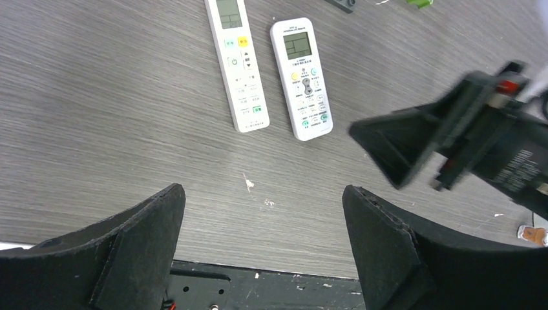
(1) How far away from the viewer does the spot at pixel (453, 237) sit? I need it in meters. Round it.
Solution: ~0.07 m
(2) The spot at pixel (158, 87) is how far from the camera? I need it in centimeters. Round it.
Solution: ~28 cm
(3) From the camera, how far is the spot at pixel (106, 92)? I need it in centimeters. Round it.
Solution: ~26 cm
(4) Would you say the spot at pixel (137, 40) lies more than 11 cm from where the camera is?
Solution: Yes
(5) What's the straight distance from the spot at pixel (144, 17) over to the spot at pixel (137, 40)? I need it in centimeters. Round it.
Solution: ~2 cm
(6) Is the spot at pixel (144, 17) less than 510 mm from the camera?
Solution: Yes
